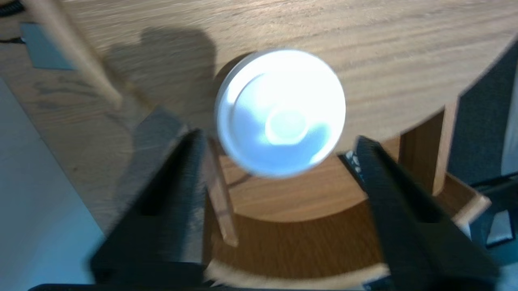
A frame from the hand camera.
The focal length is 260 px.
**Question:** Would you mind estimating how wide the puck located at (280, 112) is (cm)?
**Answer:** Around 7.4cm.

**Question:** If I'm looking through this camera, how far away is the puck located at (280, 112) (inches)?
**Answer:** Around 5.7in.

